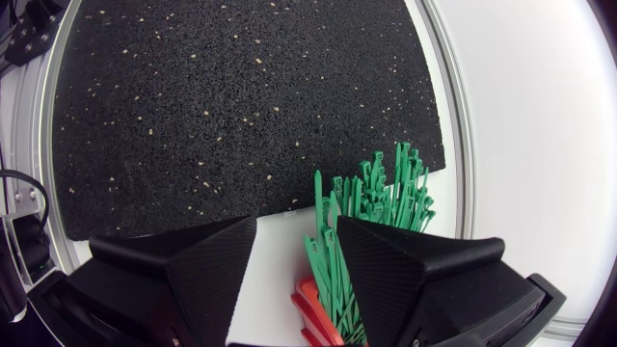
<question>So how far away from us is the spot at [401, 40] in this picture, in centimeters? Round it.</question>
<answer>32</answer>
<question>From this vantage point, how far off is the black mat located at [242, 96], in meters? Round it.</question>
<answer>0.21</answer>
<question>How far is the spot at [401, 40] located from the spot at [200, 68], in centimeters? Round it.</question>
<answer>33</answer>
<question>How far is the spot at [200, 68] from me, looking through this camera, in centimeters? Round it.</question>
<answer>19</answer>
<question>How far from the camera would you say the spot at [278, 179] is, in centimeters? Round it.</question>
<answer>23</answer>
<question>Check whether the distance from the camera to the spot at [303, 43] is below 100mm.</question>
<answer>no</answer>
